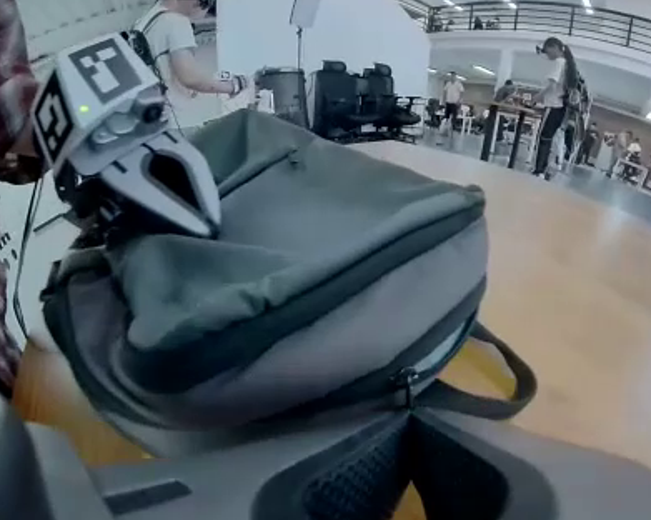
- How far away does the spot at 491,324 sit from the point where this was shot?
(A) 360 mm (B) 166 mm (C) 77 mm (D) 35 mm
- B
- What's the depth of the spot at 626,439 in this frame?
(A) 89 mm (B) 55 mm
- B
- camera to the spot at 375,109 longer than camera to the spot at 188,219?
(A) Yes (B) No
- A
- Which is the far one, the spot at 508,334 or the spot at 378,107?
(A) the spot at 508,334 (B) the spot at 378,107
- B
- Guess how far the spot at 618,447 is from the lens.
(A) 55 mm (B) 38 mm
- A
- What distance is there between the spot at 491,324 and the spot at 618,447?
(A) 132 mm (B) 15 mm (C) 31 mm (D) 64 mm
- A
